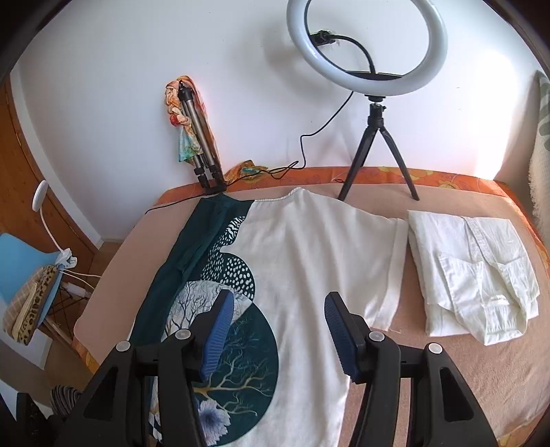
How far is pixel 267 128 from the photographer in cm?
47.1

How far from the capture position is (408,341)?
202 mm

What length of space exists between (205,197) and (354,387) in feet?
1.692

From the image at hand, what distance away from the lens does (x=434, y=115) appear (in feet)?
1.037

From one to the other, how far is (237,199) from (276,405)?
0.434m

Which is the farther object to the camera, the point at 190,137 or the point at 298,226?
the point at 190,137

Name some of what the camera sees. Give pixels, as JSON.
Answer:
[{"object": "bed cover", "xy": [463, 371]}, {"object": "ring light", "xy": [368, 44]}, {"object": "wall", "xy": [481, 158]}]

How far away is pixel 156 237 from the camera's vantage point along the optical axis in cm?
49.8

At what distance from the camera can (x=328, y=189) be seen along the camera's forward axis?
438mm

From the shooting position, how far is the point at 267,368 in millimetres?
227

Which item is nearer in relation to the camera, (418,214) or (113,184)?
(418,214)

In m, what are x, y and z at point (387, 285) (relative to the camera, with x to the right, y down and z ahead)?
(0.147, 0.062, 0.250)

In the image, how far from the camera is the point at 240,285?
326mm

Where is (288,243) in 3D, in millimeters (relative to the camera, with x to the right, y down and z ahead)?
(19, 8, 355)

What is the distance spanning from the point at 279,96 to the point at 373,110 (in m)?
0.217

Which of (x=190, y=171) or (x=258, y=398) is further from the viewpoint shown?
(x=190, y=171)

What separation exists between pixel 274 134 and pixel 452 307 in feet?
1.657

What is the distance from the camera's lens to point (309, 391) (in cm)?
19.6
